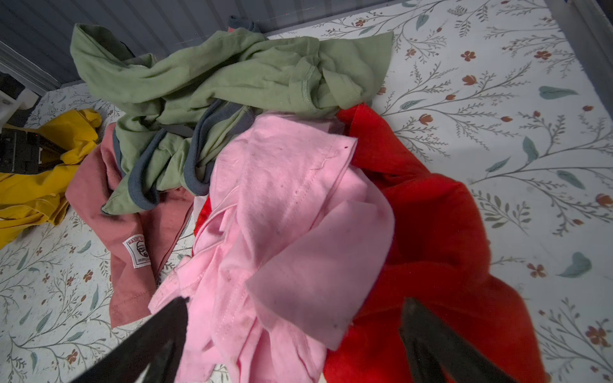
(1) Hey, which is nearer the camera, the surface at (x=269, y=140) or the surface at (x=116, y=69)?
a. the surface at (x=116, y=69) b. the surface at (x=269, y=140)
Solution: b.
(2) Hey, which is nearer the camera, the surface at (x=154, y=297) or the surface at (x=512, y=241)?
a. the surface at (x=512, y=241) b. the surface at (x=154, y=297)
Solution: a.
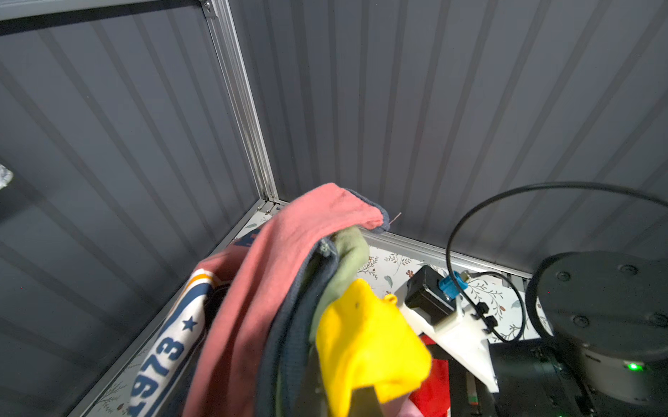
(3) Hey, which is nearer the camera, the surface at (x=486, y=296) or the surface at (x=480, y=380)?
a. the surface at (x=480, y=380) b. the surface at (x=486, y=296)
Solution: a.
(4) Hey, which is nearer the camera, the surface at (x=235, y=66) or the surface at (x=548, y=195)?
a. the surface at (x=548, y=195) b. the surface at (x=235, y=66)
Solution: a.
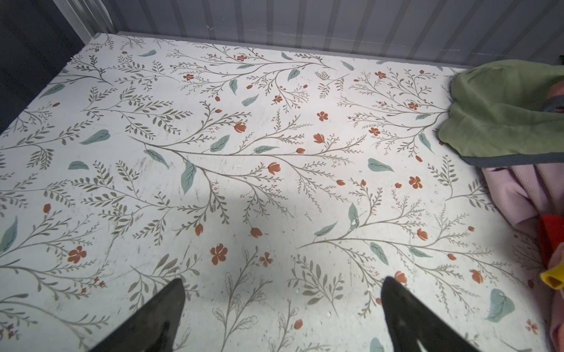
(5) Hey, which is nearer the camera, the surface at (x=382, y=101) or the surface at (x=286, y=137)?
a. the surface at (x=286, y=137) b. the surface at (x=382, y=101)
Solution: a.
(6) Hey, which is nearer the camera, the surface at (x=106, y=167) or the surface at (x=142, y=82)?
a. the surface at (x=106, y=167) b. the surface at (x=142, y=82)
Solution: a.
